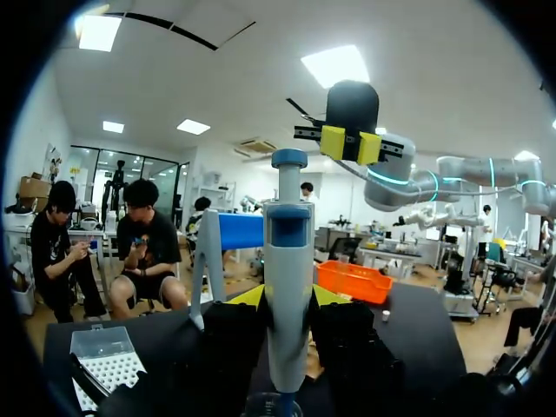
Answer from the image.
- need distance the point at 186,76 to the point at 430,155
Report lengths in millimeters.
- Around 4481 mm
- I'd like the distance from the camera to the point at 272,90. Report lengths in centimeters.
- Around 206.1 cm
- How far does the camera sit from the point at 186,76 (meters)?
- Around 1.594 m
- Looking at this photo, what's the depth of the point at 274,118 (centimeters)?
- Around 286.4 cm
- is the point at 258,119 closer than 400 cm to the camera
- Yes
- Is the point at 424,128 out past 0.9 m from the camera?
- Yes
